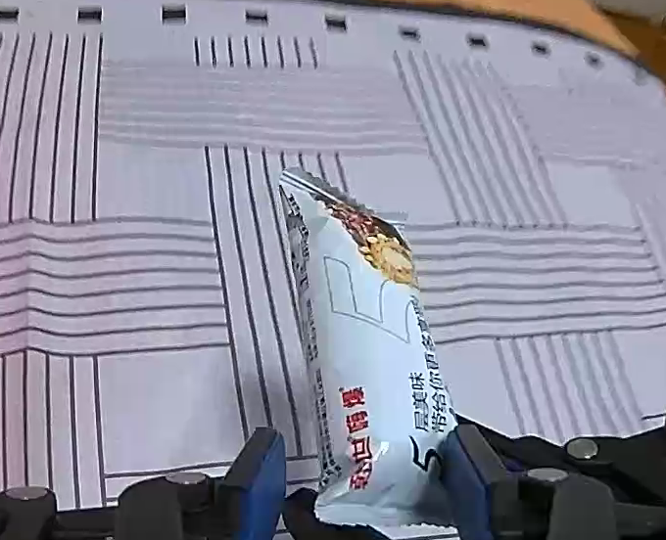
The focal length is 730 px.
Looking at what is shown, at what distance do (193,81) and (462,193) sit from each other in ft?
0.543

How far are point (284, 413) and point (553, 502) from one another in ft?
0.695

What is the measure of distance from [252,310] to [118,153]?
4.43 inches

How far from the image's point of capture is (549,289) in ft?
1.259

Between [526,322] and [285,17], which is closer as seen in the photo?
[526,322]

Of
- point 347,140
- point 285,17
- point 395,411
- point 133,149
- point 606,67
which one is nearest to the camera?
point 395,411

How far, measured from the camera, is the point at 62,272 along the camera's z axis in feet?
1.021

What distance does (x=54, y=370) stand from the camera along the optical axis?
284mm

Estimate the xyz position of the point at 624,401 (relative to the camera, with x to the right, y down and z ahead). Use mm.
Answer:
(150, 68, 354)

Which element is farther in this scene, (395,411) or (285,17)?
(285,17)

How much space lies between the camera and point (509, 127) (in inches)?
17.90

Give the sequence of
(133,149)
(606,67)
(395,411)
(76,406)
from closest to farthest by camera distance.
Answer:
1. (395,411)
2. (76,406)
3. (133,149)
4. (606,67)

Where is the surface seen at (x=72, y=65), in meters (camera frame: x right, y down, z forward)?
(-0.149, -0.117, 0.390)

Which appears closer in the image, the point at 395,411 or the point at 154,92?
the point at 395,411

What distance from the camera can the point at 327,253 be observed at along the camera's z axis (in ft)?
0.502

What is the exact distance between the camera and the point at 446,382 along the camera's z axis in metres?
0.331

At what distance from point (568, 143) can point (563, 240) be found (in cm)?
8.8

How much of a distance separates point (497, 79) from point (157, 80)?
229mm

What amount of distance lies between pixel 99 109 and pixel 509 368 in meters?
0.251

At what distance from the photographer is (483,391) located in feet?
1.093

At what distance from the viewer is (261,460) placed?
125 millimetres

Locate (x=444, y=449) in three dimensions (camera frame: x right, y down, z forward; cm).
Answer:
(2.1, 3.5, 13.9)

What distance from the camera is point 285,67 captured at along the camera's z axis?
0.434 m
